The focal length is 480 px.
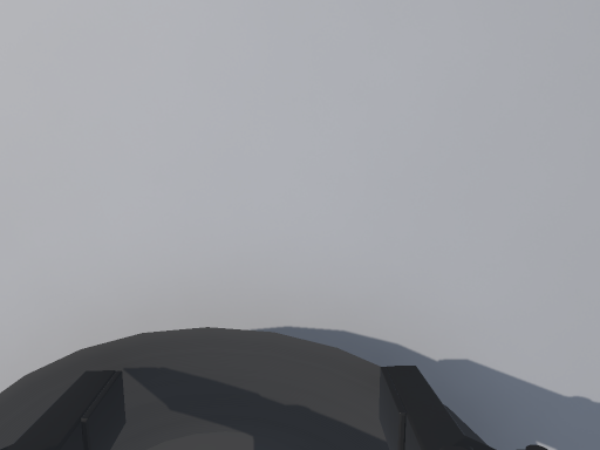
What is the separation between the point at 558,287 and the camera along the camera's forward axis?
154 millimetres

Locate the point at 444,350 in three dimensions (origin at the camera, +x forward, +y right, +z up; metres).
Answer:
(0.158, 0.048, -0.041)

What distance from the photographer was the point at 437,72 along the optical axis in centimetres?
14.2

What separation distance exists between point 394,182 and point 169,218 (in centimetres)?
7.1

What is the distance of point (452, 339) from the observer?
0.157 meters

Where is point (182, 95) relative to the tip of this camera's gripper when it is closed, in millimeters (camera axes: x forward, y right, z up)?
(12, -22, 86)

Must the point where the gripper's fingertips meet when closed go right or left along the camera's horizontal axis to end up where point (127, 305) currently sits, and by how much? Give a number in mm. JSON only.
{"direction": "left", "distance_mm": 43}

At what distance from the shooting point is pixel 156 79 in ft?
0.470

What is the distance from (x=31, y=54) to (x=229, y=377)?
11.3 centimetres

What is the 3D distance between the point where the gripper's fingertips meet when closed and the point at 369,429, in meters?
0.042

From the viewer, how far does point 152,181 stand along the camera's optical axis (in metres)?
0.149

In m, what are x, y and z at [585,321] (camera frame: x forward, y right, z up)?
(0.155, 0.093, -0.031)

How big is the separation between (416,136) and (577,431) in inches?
4.51

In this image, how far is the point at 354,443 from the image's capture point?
0.154 m

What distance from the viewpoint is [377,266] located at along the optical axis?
153 millimetres

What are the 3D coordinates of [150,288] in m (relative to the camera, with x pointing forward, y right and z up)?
(0.155, -0.048, -0.021)

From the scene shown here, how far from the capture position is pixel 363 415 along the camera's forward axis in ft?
0.477

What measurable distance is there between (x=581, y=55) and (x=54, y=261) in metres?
0.174

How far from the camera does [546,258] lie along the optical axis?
15.2 cm

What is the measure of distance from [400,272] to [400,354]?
0.092 feet

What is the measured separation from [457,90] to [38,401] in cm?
15.4
